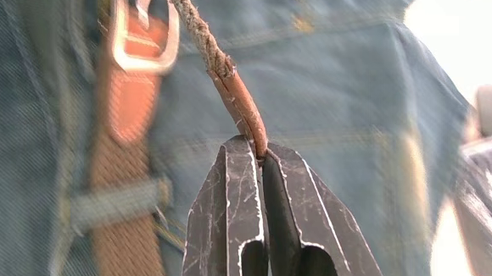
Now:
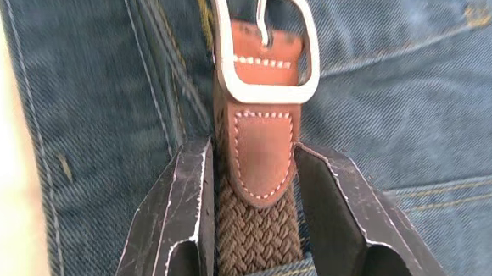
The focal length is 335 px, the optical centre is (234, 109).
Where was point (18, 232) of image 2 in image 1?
out of view
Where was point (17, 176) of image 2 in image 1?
out of view
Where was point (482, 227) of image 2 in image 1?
hidden
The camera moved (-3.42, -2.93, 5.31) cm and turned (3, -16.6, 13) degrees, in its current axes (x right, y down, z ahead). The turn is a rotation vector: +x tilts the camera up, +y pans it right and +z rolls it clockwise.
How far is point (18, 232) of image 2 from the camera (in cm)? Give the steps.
Same point in image 1: out of view, so can't triangulate
Estimated depth ≈ 9.2 cm
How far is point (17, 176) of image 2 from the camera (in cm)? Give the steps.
Same point in image 1: out of view, so can't triangulate
Estimated depth ≈ 9.4 cm
